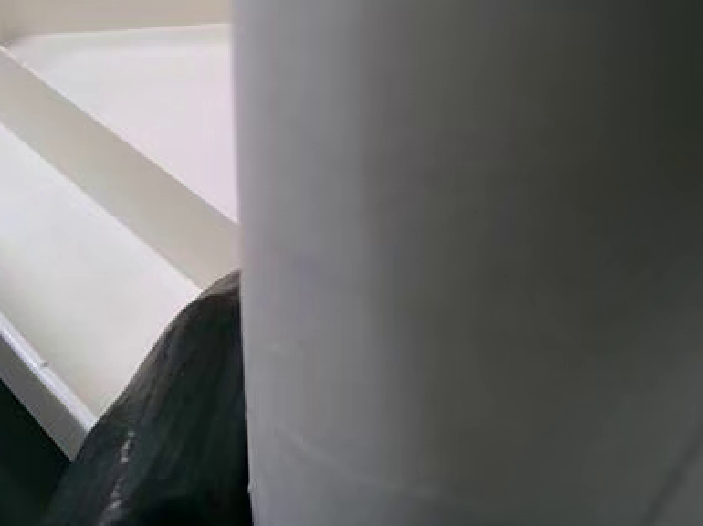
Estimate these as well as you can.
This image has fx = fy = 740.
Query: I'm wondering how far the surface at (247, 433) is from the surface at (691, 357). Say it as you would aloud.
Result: Thirty-six millimetres
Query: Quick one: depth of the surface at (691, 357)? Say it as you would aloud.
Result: Fifty-five millimetres
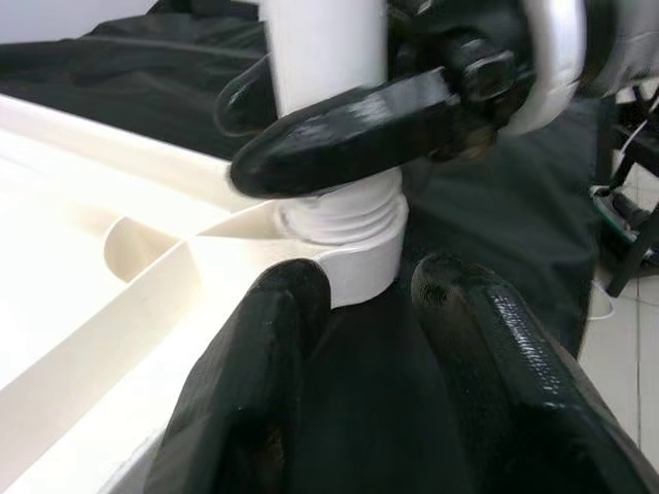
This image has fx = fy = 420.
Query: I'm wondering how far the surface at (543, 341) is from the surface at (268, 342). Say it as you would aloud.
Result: Forty-one millimetres
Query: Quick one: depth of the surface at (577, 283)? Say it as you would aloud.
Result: Two hundred four millimetres
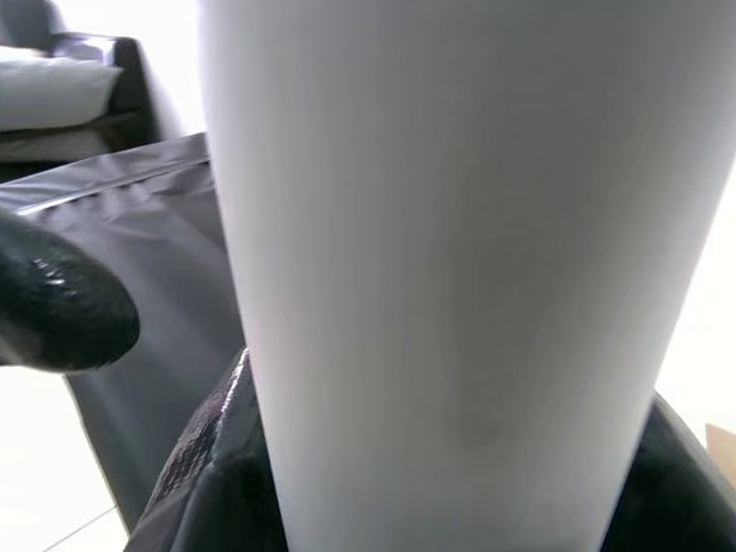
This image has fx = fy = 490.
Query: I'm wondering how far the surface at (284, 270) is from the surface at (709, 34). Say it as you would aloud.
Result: Forty-five millimetres
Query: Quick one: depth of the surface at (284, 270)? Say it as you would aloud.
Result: Fifty-three millimetres
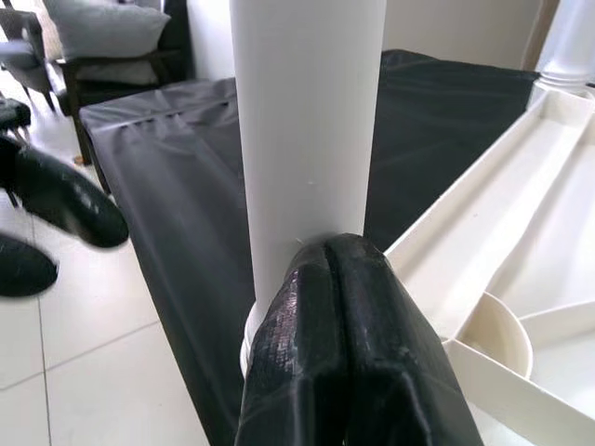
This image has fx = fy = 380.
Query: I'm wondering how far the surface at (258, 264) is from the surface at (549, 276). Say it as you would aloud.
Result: Two hundred fourteen millimetres
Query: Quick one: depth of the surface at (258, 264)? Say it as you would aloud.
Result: One hundred six millimetres
